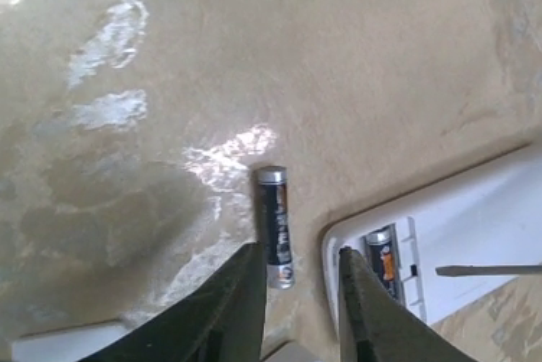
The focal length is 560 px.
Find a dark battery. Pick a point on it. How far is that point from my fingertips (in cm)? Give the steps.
Where the fingertips would meet: at (300, 259), depth ≈ 14.8 cm
Dark battery: at (273, 176), depth ≈ 19.2 cm
Ahead = object depth - fingertip depth = 19.2 - 14.8 = 4.4 cm
Right of the fingertips ≈ -1.2 cm
Down from the fingertips ≈ -2.1 cm
Total distance = sqrt(ahead^2 + right^2 + down^2) = sqrt(4.4^2 + (-1.2)^2 + (-2.1)^2) = 5.0 cm
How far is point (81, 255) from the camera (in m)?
0.17
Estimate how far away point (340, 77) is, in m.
0.21
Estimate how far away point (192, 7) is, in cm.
17.3
